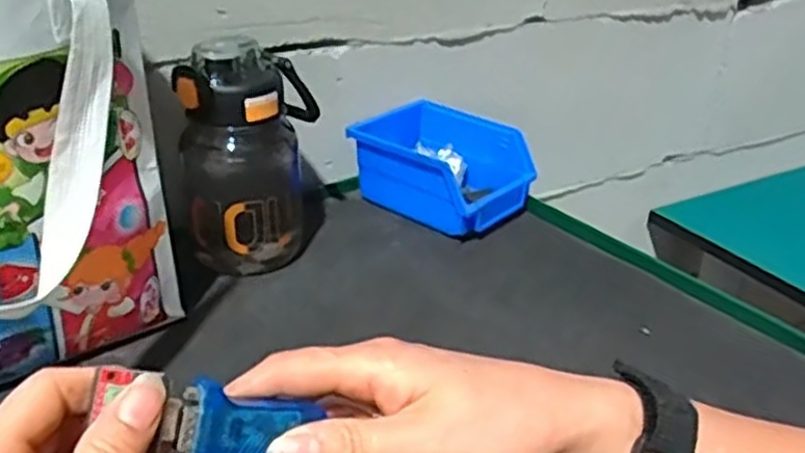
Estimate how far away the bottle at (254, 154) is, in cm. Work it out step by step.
Edges: (234, 35), (263, 273)
Real size ≈ 18.5 cm
Size in the image = √((263 − 234)² + (273 − 35)²) = 240 px
Focal length ≈ 750 px
Distance = focal length × real size ÷ size in the image = 750 × 18.5 ÷ 240 = 57.8 cm
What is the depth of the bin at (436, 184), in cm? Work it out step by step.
Edges: (346, 135), (528, 193)
Real size ≈ 17.1 cm
Size in the image = √((528 − 346)² + (193 − 135)²) = 191 px
Distance = focal length × real size ÷ size in the image = 750 × 17.1 ÷ 191 = 67.1 cm
